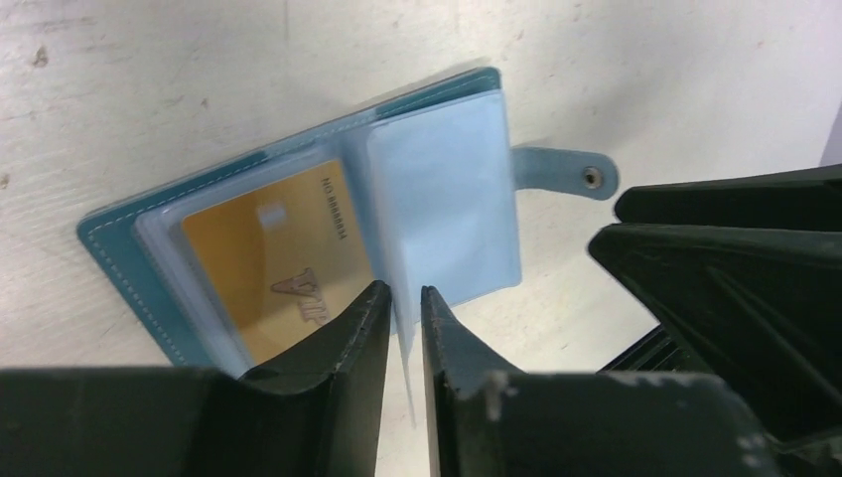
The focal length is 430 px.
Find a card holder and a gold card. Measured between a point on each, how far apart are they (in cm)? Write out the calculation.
Card holder: at (404, 173), depth ≈ 16.7 cm
Gold card: at (276, 238), depth ≈ 15.0 cm
Gap in the image plane ≈ 5.1 cm
Depth gap = 16.7 − 15.0 = 1.7 cm
Distance = √(gap in the image plane² + depth gap²) = √(5.1² + 1.7²) = 5.4 cm
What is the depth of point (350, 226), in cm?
16.6
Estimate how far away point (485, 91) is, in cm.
16.9
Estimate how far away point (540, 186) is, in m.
0.208
